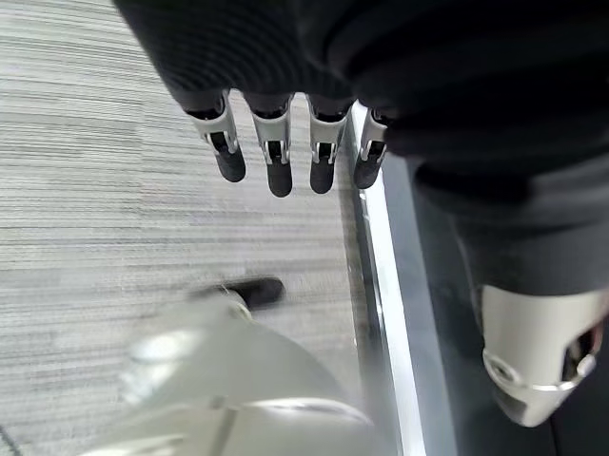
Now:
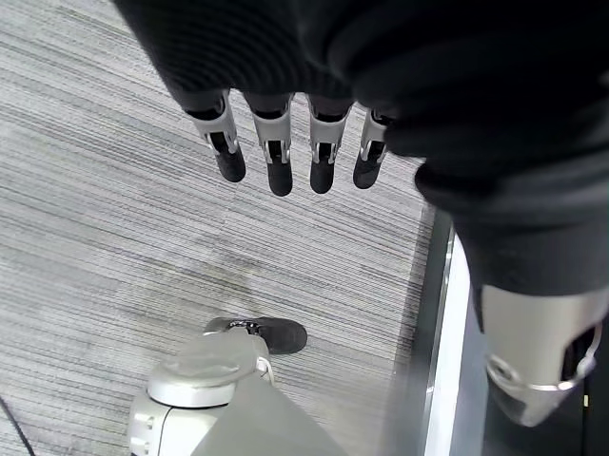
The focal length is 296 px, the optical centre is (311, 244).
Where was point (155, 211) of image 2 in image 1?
[48, 197]
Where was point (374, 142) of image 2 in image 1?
on the gripper
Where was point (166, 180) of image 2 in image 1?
[47, 166]
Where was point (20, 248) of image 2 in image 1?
out of view
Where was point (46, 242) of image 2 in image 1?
out of view
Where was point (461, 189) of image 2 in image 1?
on the gripper
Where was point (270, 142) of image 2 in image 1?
on the gripper
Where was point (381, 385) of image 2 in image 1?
[325, 271]
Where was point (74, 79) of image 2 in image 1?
out of view
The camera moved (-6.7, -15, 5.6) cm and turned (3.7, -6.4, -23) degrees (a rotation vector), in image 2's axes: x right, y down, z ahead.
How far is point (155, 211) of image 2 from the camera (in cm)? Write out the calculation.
In image 1: (48, 197)
Lens distortion: small
With the camera's turn undone = (48, 197) rotated by (-3.7, 6.4, 23) degrees = (136, 136)
Shift in y = 136 − 211 = -75 px
Pixels from centre = 136 − 244 = -108 px
Depth = (focal length × move down − pixels from centre × move ahead) / shift = (296 × (-15) − (-108) × 5.6) / (-75) = (-4440 − (-604.8)) / (-75) = -3835.2 / (-75) = 51.1 cm
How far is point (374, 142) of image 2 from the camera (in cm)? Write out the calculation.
In image 1: it moves with the camera, so can't triangulate
Depth ≈ 15.2 cm
